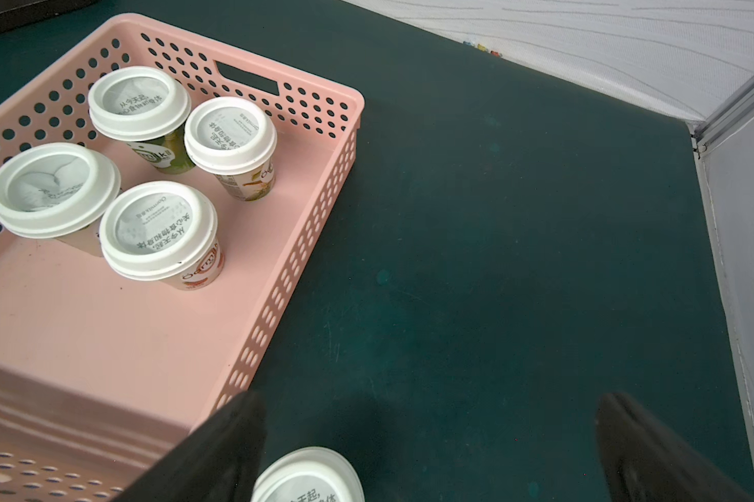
Lateral shift needed to align the end effector with the pink basket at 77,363?
(1) 27.3 cm to the right
(2) 27.3 cm to the left
2
Does reaching the white-lidded yogurt cup at 159,242 mean moving the hand left or right?
(1) right
(2) left
2
